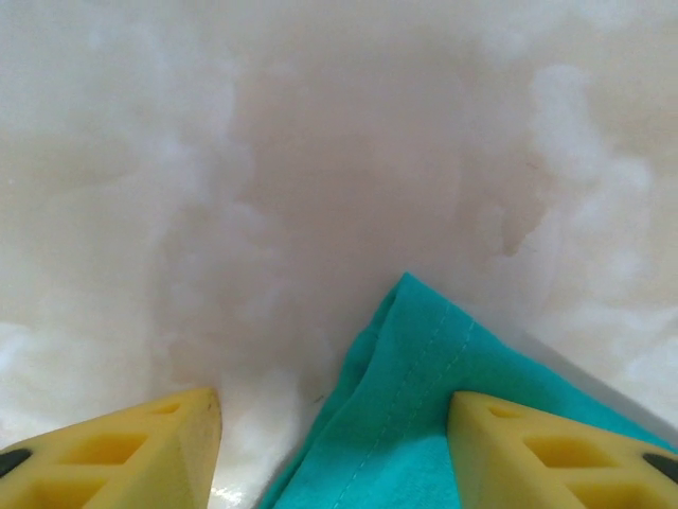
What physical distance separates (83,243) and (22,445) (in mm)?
42

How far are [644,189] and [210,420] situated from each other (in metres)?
0.11

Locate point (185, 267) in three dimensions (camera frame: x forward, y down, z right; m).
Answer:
(0.092, 0.002, -0.032)

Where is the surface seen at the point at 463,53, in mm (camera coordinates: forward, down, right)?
(87, -43, 28)

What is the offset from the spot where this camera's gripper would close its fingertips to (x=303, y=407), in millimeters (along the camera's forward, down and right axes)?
(1, 0, -7)

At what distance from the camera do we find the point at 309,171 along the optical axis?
0.293 ft

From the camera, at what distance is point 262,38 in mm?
87

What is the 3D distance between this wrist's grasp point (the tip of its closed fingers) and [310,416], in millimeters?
6

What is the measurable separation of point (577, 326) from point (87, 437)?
3.95 inches

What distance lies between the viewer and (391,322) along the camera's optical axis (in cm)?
9.1

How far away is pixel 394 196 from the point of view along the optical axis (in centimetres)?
9.0

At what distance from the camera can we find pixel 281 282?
92 mm

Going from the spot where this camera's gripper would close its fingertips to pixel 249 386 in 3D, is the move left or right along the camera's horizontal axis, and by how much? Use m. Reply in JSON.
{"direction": "left", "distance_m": 0.019}

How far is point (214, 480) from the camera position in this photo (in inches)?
3.80

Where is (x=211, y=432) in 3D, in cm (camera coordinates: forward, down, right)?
(8.9, 3.7, -2.6)

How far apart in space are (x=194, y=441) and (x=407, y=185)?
0.07 m

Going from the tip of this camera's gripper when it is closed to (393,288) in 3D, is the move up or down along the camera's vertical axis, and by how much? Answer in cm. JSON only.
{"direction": "up", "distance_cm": 2.7}

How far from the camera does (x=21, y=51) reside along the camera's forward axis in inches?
3.42

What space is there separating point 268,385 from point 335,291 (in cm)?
2.6

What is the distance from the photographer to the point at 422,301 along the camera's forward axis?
0.09 m

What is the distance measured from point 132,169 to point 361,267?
0.05m

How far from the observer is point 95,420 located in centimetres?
7.4
